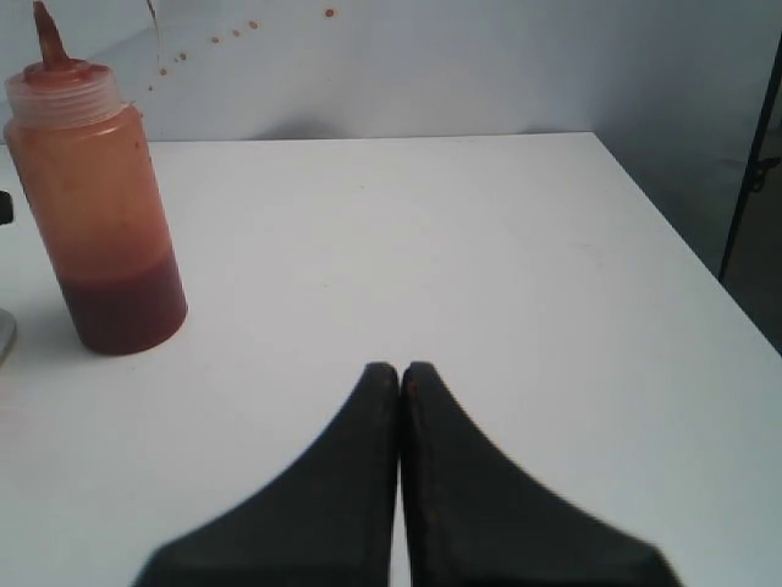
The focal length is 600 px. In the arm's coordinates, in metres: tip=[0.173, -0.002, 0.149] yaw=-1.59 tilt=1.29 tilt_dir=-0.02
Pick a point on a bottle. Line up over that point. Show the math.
Bottle: pixel (105, 207)
Where the gripper would land: below the image
Gap right in the image: about -0.165 m
Gap up in the image: about 0.232 m
Image right, in the arm's axes = (cos(yaw), sin(yaw)) = (cos(-1.59), sin(-1.59)) = (-0.019, -1.000)
Image up, in the arm's axes = (-sin(yaw), cos(yaw)) = (1.000, -0.019)
Move = gap right * image right + gap up * image up = -0.165 * (-0.019, -1.000) + 0.232 * (1.000, -0.019) = (0.235, 0.161) m
Goal = tip + move = (0.173, -0.002) + (0.235, 0.161) = (0.408, 0.159) m
Distance to move = sqrt(0.235^2 + 0.161^2) = 0.285 m
Already lined up (within 0.02 m)? 0.285 >= 0.02, so no
